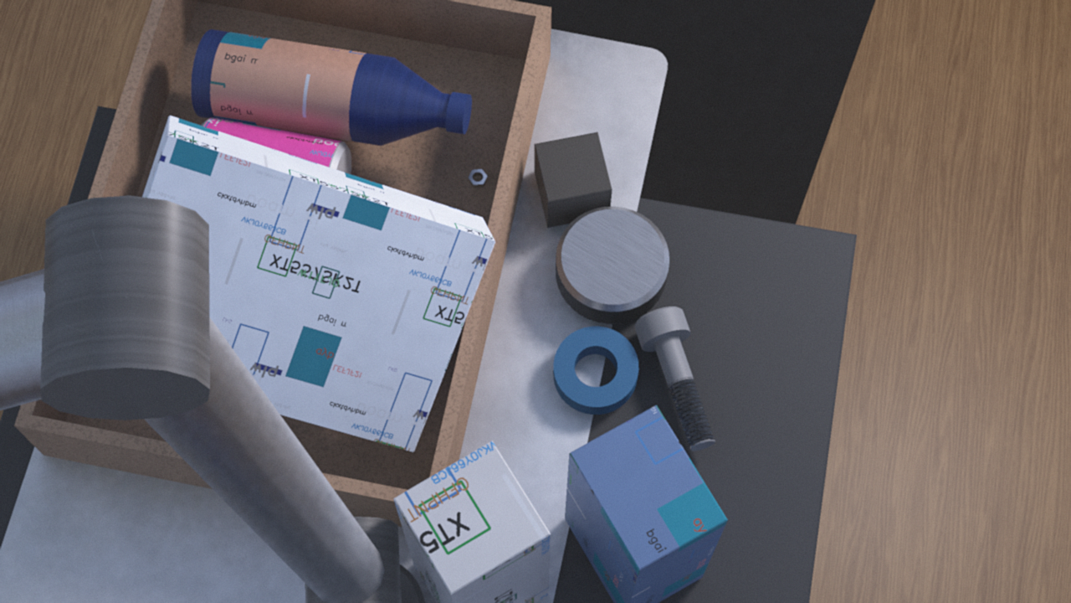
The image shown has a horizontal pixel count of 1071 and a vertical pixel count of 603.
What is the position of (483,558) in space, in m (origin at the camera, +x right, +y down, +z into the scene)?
(-0.032, 0.156, 1.039)

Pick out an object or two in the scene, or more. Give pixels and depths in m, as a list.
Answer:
- bolt (676, 369): 1.252 m
- can (612, 265): 1.273 m

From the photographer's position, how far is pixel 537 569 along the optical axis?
43.90 inches

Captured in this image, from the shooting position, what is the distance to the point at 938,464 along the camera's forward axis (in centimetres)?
220.6

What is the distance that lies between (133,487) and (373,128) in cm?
31.6

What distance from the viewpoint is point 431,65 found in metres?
1.369

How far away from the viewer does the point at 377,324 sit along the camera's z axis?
1.153m

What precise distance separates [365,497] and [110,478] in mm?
208

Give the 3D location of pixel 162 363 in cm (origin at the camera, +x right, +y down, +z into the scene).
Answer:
(-12.9, 2.1, 59.4)

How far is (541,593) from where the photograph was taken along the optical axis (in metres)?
1.199

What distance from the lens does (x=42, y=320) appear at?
0.610 m

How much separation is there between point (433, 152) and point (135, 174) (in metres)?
0.230

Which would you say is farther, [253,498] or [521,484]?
[521,484]

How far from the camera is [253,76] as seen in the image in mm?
1267

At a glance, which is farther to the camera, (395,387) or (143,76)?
(143,76)

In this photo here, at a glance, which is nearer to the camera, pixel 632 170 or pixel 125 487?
pixel 125 487

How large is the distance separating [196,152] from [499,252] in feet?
0.870

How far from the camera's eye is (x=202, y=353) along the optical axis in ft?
2.011
